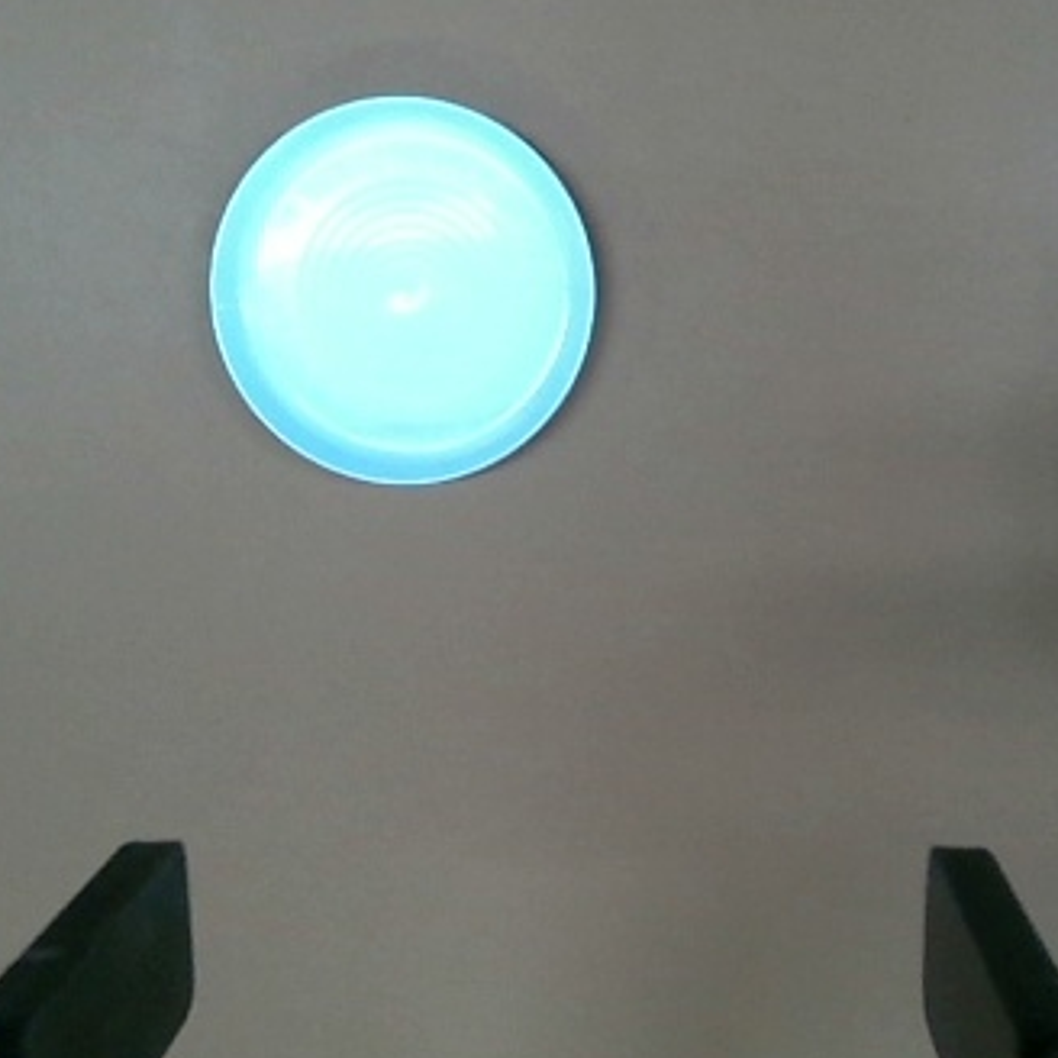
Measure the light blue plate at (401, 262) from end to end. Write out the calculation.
Physical size ≈ 18.4 cm
Endpoints: (403, 98), (403, 482)
Size in the image = 482 − 98 = 384 px
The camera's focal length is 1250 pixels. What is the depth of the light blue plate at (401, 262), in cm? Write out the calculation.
Depth = focal length × physical size / size in the image = 1250 × 18.4 / 384 = 59.9 cm
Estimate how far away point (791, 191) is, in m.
0.612
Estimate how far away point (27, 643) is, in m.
0.639
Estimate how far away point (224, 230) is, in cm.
59.6
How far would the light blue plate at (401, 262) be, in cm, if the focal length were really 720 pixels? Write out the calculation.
Depth = focal length × physical size / size in the image = 720 × 18.4 / 384 = 34.5 cm
